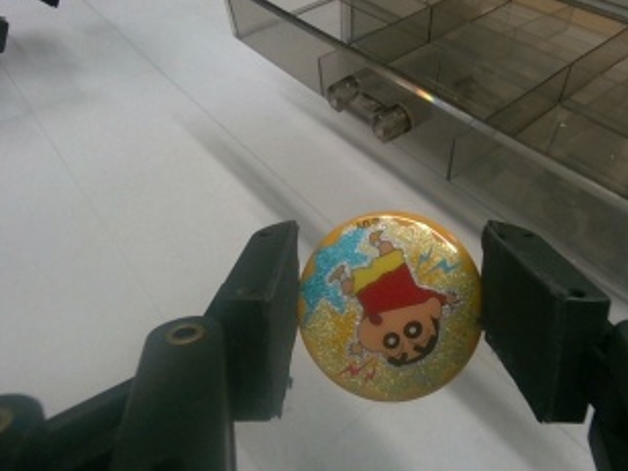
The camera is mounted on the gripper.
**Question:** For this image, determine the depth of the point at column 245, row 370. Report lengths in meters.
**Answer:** 0.073 meters.

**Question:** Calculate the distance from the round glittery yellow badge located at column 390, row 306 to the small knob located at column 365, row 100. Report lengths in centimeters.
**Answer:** 9.7 centimeters.

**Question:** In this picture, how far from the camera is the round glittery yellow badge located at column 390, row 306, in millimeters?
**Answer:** 84 millimeters.

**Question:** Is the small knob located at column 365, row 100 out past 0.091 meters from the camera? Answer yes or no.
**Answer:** Yes.

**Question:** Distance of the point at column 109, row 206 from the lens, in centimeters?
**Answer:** 25.3 centimeters.

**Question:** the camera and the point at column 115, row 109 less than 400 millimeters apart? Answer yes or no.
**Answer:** Yes.

